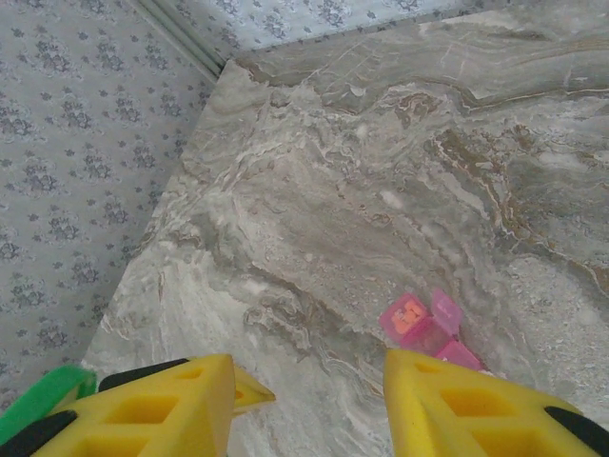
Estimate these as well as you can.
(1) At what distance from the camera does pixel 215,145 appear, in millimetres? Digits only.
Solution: 633
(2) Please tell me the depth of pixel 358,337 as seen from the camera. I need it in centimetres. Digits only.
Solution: 36.5
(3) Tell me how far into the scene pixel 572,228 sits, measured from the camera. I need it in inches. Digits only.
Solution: 11.9
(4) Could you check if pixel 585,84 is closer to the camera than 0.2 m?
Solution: no
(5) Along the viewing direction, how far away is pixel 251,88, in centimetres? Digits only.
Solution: 64.3
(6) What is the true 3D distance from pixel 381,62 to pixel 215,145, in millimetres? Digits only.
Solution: 300
